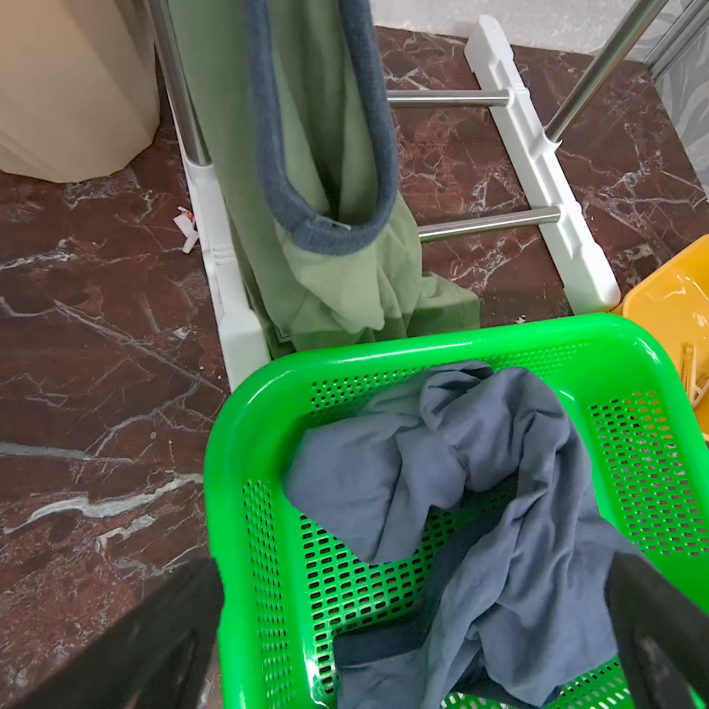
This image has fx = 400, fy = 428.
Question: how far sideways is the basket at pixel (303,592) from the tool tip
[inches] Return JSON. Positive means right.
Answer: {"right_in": -3.2}

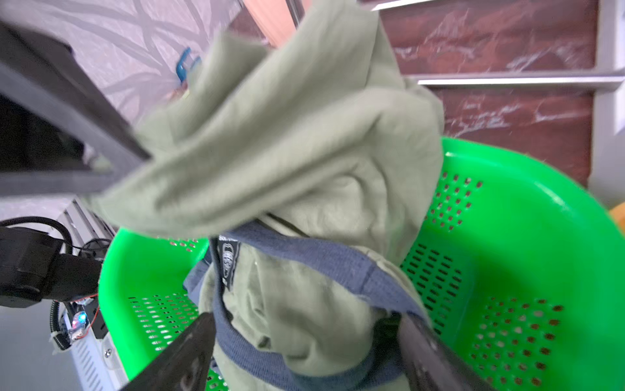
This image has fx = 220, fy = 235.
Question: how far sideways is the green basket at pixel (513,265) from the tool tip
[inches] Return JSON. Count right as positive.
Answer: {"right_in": 5.6}

